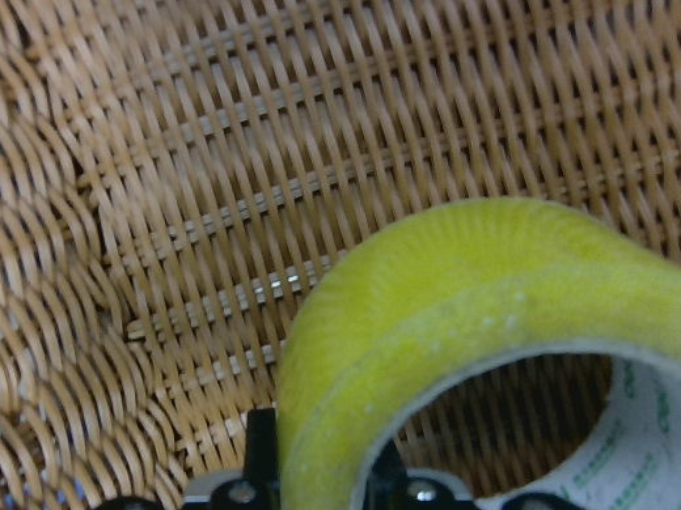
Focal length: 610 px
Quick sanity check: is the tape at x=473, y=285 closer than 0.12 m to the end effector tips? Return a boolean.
true
